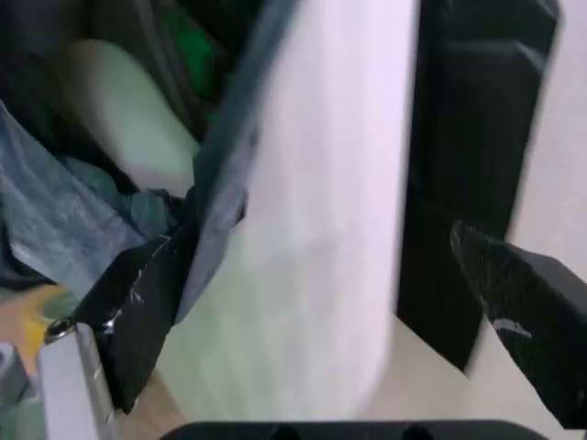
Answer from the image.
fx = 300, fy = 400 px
Tell me how far into the scene point (558,166) sits, measured from the camera.
29 cm
Let me check the distance from point (558,166) to point (493,212).
9 cm
Which lies at a shorter distance from the camera: point (439,335) or point (493,212)?
point (493,212)
At what distance from the camera does point (578,178) appear?
28 cm
